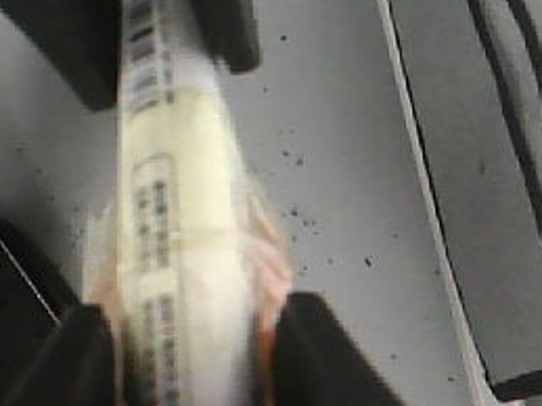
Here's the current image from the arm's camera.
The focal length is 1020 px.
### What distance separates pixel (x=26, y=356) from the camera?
Estimated at 0.928 metres.

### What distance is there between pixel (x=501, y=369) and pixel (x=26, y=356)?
Approximately 0.484 metres.

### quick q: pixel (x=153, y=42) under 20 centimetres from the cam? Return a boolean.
True

